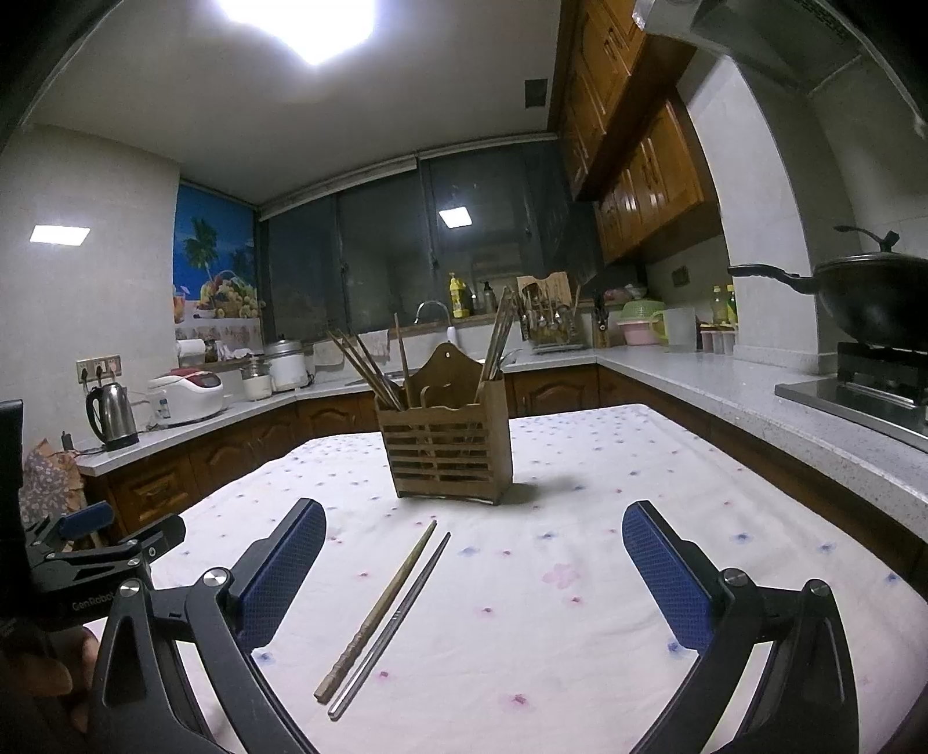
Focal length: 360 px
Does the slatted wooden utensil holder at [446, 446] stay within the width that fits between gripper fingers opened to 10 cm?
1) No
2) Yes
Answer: 1) No
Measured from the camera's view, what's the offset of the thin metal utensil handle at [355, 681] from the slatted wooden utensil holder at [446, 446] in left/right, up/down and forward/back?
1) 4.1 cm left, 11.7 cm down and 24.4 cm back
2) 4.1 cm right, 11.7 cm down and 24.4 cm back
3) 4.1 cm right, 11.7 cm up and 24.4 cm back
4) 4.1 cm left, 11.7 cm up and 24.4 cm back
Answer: 1) 4.1 cm left, 11.7 cm down and 24.4 cm back
